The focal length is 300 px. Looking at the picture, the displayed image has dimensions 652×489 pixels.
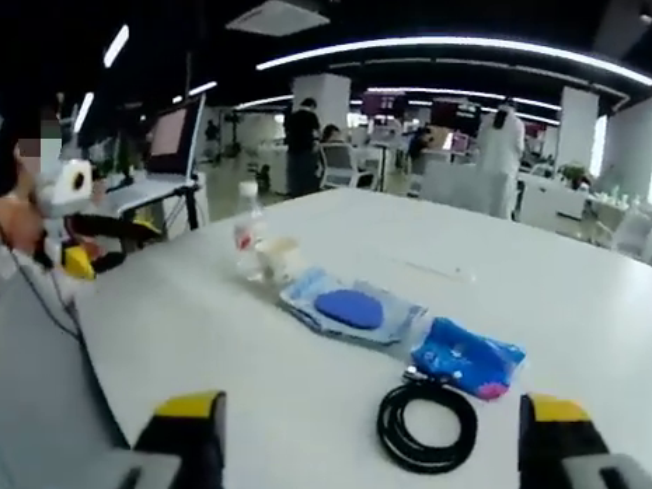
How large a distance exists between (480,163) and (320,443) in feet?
9.083

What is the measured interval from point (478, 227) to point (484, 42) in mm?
3743

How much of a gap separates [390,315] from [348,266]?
7.68 inches

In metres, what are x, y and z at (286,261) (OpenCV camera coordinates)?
(-0.063, 0.026, 0.467)

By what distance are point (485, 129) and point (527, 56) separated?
9.862 ft

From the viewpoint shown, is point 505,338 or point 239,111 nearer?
point 505,338

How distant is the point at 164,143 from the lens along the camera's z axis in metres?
0.823

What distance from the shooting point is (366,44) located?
12.421ft

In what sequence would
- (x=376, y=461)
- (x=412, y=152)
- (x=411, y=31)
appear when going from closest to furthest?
(x=376, y=461)
(x=412, y=152)
(x=411, y=31)

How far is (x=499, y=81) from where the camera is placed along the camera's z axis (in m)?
4.443

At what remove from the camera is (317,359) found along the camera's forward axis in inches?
13.78

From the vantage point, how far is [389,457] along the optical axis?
0.705 feet

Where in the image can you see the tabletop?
(635, 349)

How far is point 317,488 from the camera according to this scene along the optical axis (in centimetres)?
18.8

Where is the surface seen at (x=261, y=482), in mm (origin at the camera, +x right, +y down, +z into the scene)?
(-67, 207, 192)

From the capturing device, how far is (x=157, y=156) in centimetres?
85.7

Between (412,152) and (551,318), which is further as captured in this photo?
(412,152)

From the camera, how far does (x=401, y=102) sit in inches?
133.55
